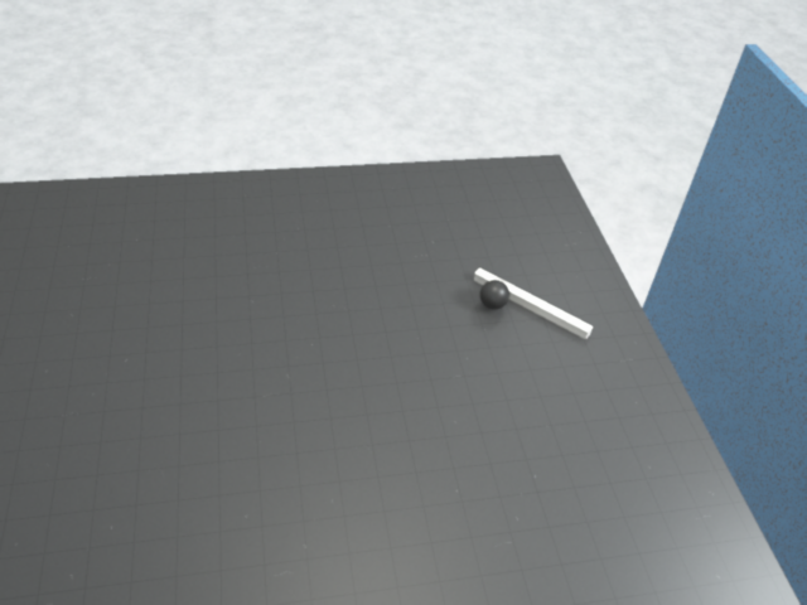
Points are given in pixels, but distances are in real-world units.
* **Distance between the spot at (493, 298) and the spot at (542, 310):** 76 mm
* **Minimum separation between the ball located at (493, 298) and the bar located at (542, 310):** 6 mm
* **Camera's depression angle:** 45°
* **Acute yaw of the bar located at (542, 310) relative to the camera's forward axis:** 58°
